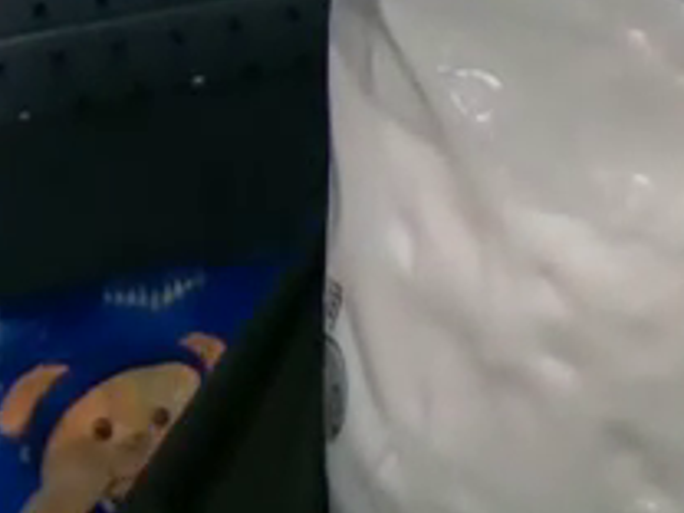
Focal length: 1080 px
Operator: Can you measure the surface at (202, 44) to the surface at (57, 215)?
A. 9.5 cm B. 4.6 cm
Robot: A
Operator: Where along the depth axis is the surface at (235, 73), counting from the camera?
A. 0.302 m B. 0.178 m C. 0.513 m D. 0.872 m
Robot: C
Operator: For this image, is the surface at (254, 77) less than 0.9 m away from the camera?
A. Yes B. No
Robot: A
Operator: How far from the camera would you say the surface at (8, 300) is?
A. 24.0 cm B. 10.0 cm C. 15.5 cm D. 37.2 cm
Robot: D
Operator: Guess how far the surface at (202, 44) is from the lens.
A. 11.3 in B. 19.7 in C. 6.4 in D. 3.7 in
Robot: B
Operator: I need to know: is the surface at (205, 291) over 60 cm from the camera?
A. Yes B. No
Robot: B
